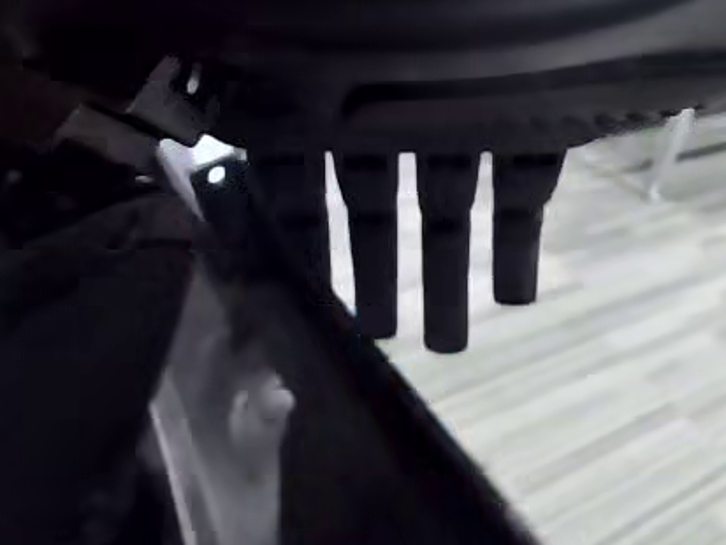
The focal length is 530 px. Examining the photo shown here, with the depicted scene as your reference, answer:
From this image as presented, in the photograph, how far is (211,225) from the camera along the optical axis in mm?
92

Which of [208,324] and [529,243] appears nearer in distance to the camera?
[208,324]

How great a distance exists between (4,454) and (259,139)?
49 millimetres

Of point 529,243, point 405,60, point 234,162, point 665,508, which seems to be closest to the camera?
point 405,60

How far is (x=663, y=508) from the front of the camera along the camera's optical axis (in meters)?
0.715

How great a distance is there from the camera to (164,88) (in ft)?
0.198

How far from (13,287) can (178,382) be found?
25mm

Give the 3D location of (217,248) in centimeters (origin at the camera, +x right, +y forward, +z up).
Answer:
(-2.5, 9.2, 0.4)

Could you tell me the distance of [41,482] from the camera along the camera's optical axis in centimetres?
6.5

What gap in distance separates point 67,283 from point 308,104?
0.121 feet

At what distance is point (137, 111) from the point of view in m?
0.061

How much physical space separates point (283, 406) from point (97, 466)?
23 millimetres

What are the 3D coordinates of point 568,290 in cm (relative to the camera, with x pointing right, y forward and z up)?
(36.7, 94.5, -3.2)

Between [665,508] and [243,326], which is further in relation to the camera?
[665,508]

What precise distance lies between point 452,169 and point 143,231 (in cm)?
8.2

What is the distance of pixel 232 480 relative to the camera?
0.070m

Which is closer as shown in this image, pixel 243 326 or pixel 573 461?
pixel 243 326

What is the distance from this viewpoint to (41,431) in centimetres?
6.4

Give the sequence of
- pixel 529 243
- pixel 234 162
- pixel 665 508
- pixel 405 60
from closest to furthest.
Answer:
1. pixel 405 60
2. pixel 234 162
3. pixel 529 243
4. pixel 665 508

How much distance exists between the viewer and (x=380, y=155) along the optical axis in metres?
0.087

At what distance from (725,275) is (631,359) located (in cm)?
28.9

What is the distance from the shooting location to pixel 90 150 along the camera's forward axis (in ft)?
0.209

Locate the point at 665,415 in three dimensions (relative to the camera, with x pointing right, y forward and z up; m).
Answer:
(0.457, 0.814, -0.215)
